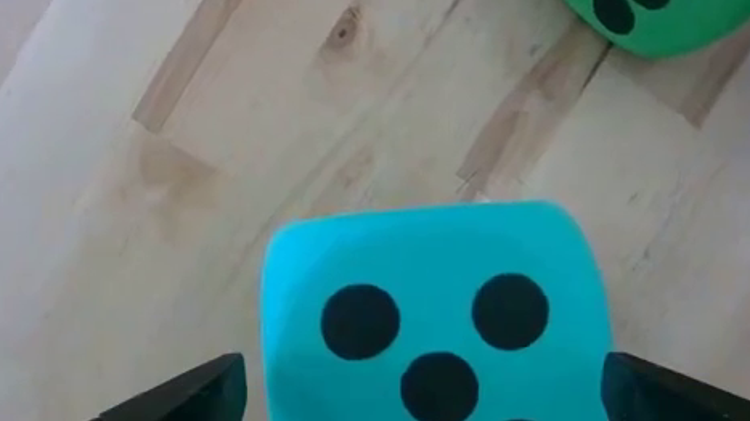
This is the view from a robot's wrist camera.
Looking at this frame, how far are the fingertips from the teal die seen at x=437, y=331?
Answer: That's about 9 millimeters.
